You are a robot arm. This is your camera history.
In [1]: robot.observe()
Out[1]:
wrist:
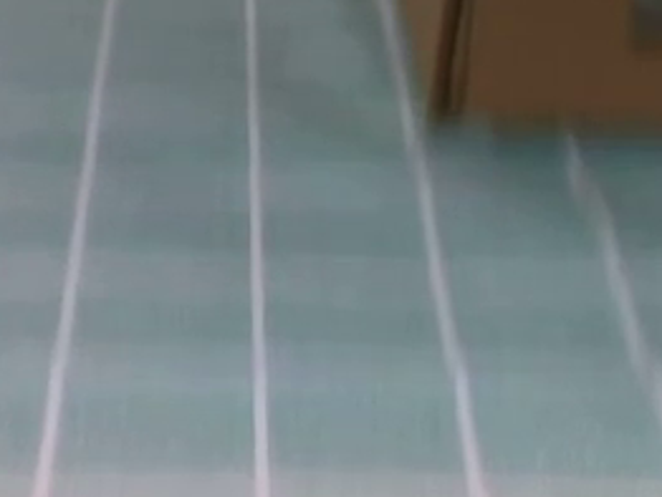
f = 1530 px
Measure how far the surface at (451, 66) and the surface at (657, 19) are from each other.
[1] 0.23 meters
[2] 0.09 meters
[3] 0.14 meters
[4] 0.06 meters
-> 4
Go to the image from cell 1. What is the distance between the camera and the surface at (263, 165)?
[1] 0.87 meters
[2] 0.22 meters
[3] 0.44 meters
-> 3
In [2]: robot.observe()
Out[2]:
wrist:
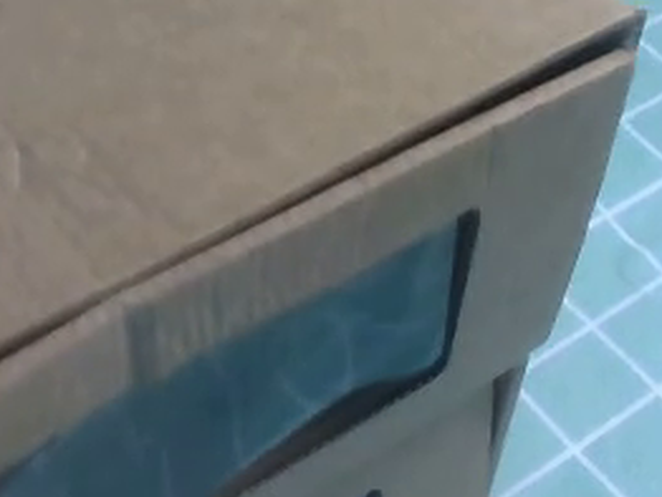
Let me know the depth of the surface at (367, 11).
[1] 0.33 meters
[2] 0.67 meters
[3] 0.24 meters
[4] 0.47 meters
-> 1
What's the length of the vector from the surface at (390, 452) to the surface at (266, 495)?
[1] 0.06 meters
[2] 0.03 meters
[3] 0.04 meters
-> 1
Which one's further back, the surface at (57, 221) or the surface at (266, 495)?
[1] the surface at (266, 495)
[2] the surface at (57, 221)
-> 1
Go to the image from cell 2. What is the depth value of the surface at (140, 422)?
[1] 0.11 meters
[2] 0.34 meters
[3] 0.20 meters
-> 2
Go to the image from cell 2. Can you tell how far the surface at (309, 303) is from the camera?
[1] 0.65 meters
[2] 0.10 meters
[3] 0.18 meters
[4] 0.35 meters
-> 4
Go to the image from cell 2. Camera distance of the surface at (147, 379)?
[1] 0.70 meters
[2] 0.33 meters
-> 2
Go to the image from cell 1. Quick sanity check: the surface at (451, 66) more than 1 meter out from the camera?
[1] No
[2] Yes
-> 1
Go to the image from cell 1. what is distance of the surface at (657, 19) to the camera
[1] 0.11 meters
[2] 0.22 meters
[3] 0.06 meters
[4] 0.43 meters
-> 4
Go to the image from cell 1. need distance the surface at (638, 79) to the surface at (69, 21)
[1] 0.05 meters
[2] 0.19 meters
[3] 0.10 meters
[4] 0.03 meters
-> 2
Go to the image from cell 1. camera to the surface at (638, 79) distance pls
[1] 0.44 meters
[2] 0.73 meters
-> 1
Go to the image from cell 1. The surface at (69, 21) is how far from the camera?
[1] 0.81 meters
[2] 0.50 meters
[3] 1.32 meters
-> 2
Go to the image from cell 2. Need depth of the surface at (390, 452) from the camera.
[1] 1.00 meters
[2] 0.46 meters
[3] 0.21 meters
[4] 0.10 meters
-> 2
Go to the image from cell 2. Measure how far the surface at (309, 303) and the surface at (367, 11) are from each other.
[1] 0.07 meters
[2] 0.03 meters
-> 1
